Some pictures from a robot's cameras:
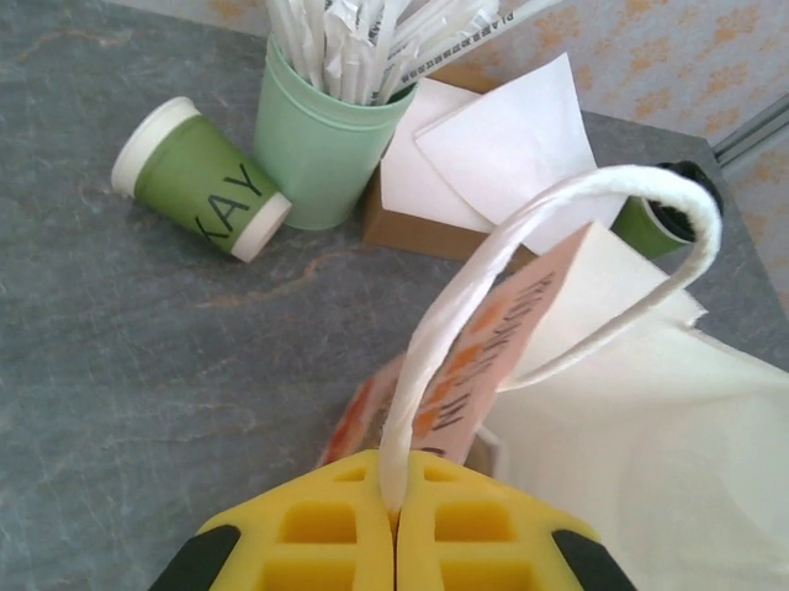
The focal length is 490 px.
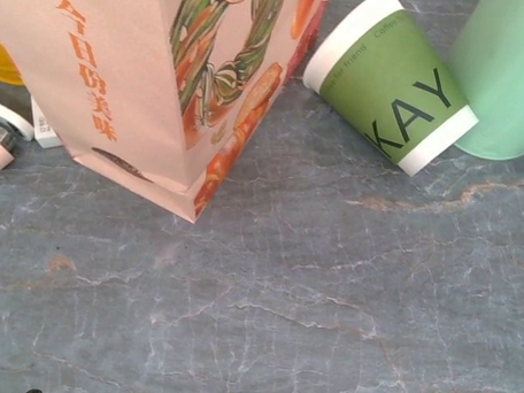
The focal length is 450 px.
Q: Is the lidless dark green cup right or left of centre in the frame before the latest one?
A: left
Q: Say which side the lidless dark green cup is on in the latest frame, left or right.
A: right
